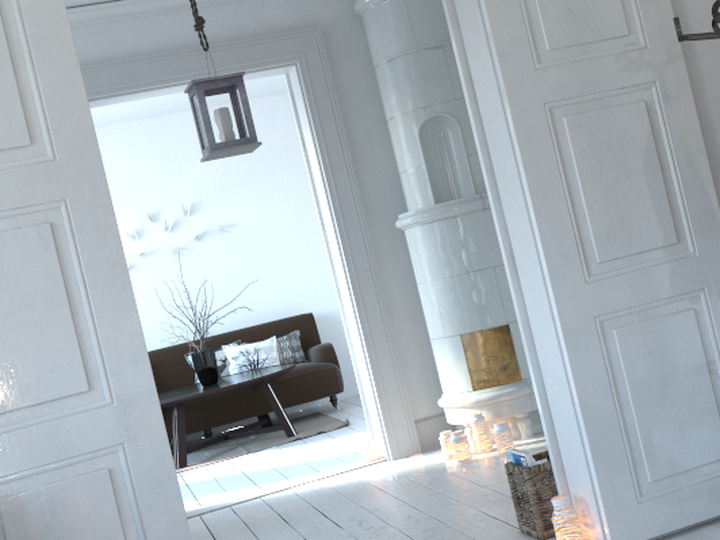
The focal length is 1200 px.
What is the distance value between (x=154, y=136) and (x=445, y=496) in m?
6.02

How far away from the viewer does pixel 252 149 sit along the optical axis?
5.22 meters

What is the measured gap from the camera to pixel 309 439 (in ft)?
28.5

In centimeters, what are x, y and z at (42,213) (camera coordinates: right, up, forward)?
(-90, 16, 351)

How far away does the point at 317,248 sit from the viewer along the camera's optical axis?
1091 cm

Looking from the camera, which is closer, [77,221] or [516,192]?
[77,221]

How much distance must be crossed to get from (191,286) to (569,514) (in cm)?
703

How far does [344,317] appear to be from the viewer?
23.4 ft

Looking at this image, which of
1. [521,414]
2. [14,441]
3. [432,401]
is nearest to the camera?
[14,441]

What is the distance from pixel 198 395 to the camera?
8716 millimetres

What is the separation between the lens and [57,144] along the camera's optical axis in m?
3.53

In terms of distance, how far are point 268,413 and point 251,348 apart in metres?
0.83

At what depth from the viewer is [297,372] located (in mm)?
9866

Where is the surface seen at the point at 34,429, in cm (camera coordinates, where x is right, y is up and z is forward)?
(-90, -44, 344)

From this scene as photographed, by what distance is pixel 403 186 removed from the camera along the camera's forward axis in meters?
6.71

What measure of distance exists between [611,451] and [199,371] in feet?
19.1

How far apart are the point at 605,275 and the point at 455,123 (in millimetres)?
2763

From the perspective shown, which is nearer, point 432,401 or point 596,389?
point 596,389

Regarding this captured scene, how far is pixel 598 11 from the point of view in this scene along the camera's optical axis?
3.93 meters

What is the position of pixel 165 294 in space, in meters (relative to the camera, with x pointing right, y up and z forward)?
(-1.67, -0.21, 10.60)

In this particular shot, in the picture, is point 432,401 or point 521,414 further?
point 432,401

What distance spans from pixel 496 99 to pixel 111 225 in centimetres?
131

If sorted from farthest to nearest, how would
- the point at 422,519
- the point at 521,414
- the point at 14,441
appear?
the point at 521,414 → the point at 422,519 → the point at 14,441
